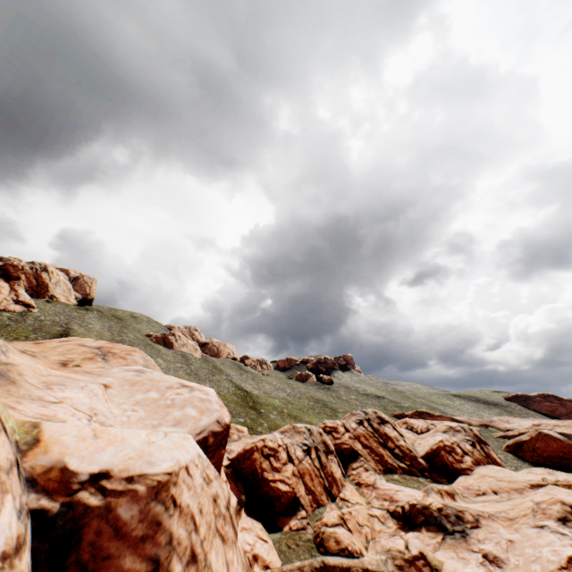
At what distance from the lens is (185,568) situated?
7414 millimetres

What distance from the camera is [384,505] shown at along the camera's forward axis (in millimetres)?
31734

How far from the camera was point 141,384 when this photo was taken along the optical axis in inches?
663

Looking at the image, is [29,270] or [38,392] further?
[29,270]

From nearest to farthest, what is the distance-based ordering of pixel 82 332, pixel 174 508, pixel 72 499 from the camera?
pixel 72 499, pixel 174 508, pixel 82 332

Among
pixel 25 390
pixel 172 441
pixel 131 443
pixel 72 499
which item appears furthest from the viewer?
pixel 25 390

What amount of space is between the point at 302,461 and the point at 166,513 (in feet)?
97.1

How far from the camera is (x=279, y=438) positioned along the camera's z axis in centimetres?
3491

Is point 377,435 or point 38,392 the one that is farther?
point 377,435

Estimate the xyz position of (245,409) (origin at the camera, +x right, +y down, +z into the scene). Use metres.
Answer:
(-8.17, 24.87, 57.47)

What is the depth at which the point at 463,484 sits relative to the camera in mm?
37906

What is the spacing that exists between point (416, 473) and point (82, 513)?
47077 millimetres

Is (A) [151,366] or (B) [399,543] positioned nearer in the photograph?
(A) [151,366]

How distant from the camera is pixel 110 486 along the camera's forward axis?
7465 millimetres

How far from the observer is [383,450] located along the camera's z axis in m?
43.4

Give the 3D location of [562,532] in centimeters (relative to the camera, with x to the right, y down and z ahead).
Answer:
(2238, 1992, 2314)

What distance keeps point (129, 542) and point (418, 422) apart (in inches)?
2555

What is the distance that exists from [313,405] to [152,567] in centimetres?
6775

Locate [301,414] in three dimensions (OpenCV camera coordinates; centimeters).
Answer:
(337, 2766, 6169)

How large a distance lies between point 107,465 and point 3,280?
305 feet

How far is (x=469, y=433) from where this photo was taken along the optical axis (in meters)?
49.9

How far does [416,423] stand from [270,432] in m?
31.2

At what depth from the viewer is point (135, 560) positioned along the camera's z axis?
679 centimetres
